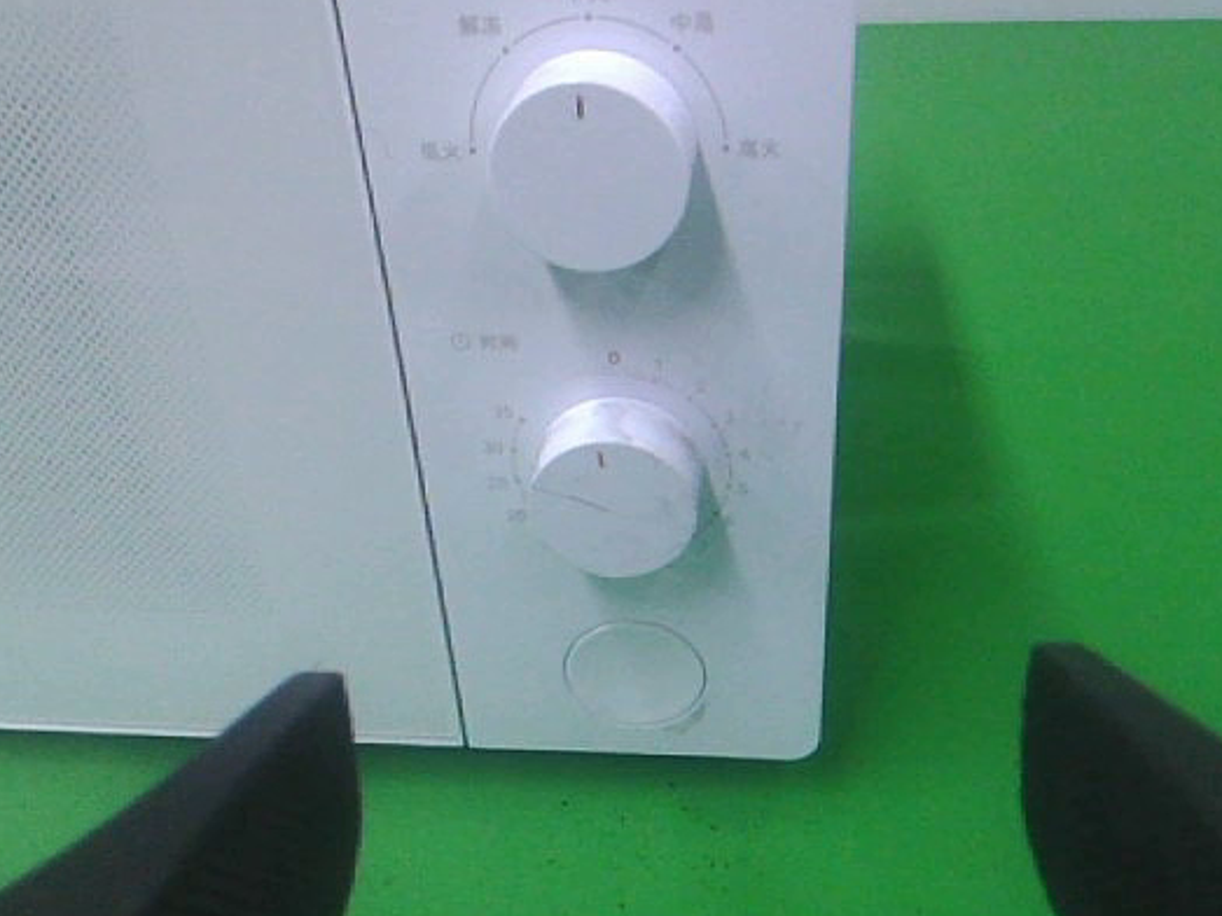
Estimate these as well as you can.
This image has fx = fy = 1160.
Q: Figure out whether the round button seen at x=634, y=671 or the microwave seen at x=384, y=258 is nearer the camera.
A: microwave
